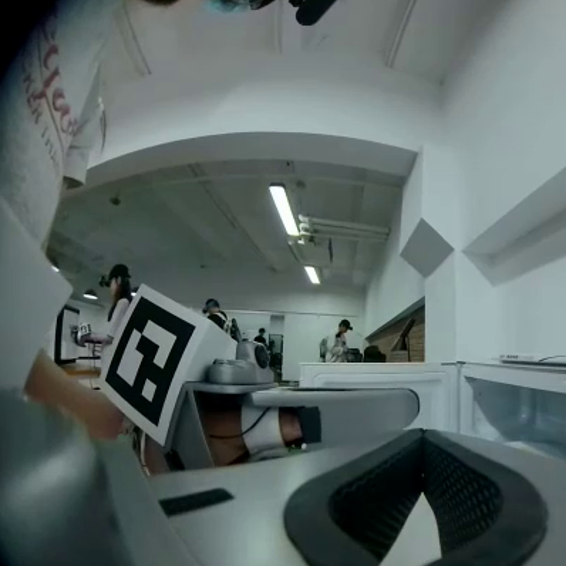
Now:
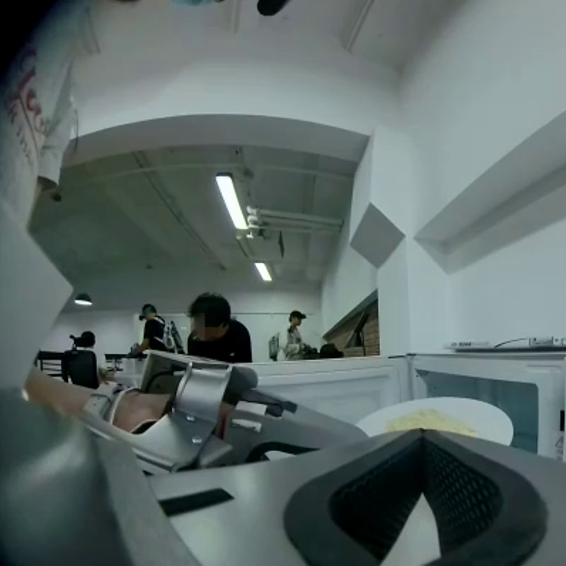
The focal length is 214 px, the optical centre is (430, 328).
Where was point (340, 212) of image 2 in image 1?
[387, 221]
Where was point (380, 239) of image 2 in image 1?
[430, 252]
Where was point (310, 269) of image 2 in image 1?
[356, 274]
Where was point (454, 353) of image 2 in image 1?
[500, 364]
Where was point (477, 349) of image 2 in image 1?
[521, 361]
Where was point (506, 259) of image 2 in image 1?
[551, 275]
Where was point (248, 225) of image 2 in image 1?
[299, 232]
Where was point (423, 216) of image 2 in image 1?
[471, 232]
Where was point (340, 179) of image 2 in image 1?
[388, 190]
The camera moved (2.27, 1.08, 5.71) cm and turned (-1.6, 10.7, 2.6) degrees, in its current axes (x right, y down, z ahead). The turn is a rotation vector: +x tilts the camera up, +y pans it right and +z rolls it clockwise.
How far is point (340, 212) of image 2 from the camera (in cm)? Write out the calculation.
In image 1: (387, 221)
Lens distortion: too large to triangulate
Estimated depth ~ 294.1 cm
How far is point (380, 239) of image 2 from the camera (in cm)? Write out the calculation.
In image 1: (430, 252)
Lens distortion: small
Without the rotation = (430, 252) rotated by (1.6, -10.7, -2.6) degrees = (386, 245)
Shift in x = 386 - 380 = 6 px, too small to triangulate
Estimated depth ~ 96.1 cm
